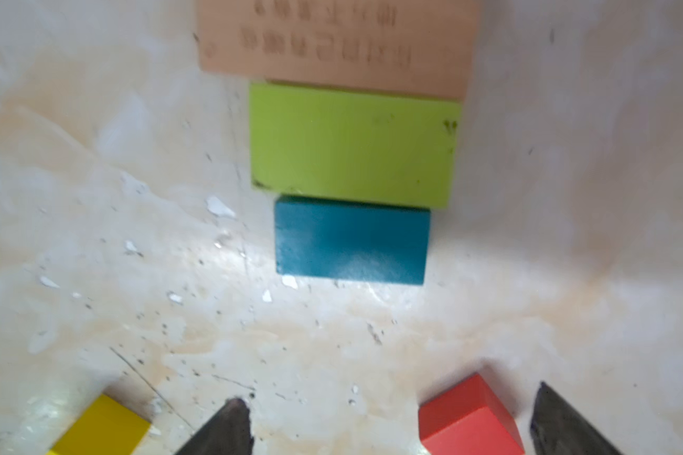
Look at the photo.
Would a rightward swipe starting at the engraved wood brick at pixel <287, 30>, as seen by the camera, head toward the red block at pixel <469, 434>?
yes

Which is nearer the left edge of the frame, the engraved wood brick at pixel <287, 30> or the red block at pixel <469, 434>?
the engraved wood brick

